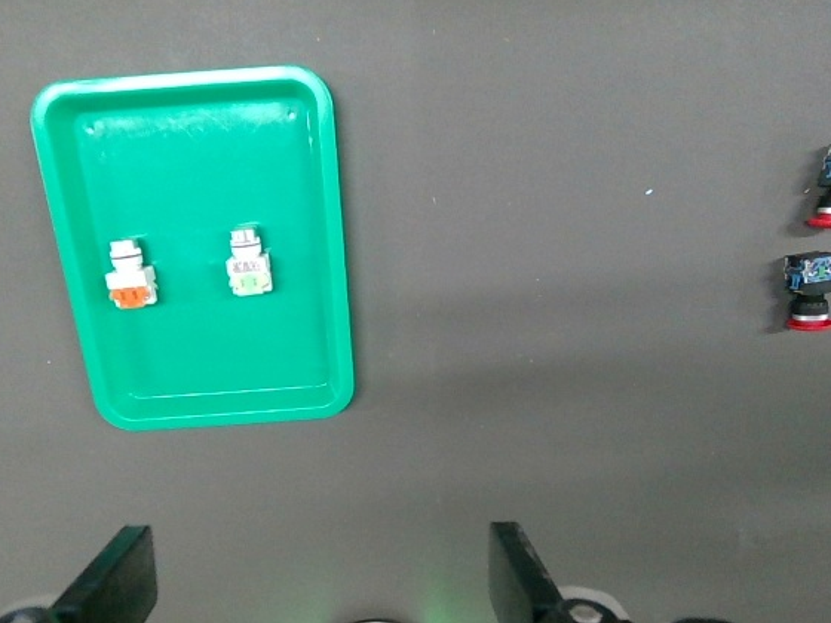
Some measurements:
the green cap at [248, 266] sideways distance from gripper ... 9.6 centimeters to the left
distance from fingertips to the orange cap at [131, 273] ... 44.9 centimeters
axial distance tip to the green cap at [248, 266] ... 38.7 centimeters
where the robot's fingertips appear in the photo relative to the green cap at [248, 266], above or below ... below
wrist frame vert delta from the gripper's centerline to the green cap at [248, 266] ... 10.2 centimeters up
